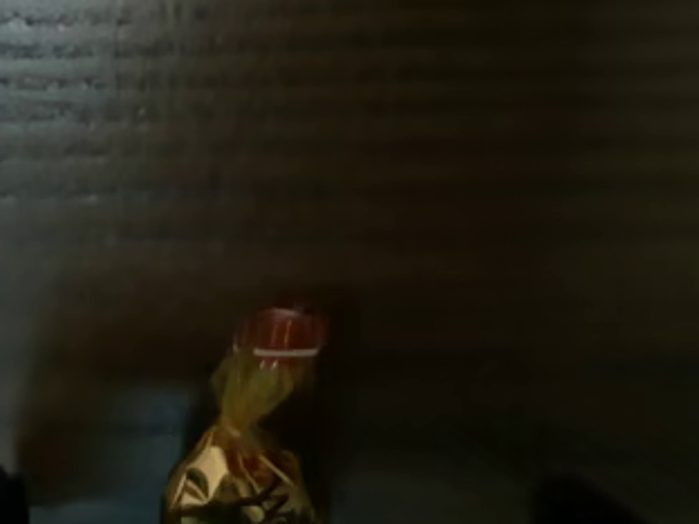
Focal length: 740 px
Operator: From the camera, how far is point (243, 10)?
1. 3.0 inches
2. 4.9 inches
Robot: 1. 3.0 inches
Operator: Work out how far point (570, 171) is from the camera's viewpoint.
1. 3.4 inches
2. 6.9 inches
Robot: 1. 3.4 inches
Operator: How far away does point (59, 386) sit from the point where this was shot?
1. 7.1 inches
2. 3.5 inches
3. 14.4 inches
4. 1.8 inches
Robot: 2. 3.5 inches
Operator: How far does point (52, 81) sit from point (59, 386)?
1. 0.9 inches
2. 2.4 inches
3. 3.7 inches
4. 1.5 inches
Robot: 4. 1.5 inches
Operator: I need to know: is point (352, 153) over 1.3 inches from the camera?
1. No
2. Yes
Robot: 2. Yes
